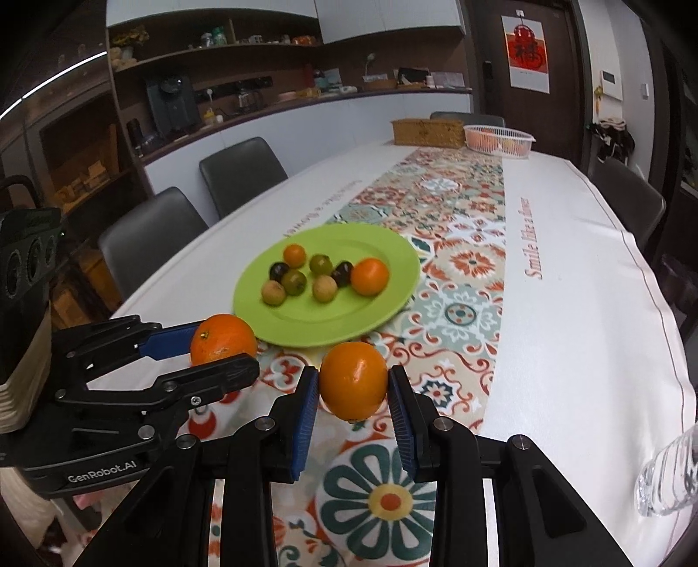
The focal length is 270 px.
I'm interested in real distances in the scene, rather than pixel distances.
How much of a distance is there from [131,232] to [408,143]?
1.017m

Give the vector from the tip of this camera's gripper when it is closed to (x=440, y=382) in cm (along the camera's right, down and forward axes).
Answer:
(7.0, 3.0, 7.4)

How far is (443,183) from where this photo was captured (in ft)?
1.689

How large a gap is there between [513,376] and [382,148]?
2.972ft

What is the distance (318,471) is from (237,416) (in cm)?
8.9

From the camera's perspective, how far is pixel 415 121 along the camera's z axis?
31.51 inches

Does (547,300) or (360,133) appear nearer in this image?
(547,300)

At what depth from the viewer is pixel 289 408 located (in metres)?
0.086

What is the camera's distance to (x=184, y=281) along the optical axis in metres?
0.392

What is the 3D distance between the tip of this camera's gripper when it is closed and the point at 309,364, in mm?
117

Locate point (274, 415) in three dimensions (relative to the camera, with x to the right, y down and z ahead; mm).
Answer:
(-26, 39, 82)

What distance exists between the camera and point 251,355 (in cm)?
12.6

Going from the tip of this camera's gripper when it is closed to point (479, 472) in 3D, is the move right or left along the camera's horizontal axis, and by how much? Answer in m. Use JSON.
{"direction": "right", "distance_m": 0.031}

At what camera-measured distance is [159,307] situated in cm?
35.3

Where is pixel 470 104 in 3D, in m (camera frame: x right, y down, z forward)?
(0.780, -1.298, 1.305)

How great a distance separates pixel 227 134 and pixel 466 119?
1060 millimetres

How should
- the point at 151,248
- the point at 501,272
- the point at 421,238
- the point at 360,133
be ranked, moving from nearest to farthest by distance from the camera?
the point at 501,272
the point at 421,238
the point at 151,248
the point at 360,133

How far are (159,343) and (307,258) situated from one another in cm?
24.6

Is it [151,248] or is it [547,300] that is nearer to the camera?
[547,300]

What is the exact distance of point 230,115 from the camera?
48.69 inches

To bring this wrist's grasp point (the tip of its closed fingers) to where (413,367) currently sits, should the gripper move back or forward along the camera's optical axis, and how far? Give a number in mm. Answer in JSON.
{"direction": "forward", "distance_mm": 88}

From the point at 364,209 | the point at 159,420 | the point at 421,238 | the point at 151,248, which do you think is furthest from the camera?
the point at 151,248

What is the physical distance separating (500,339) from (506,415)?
0.075 meters

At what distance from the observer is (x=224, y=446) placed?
6.8 centimetres

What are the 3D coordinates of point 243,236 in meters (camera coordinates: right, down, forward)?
(-0.208, -0.122, 0.472)

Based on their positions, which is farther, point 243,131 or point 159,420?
point 243,131

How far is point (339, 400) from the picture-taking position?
10.6cm
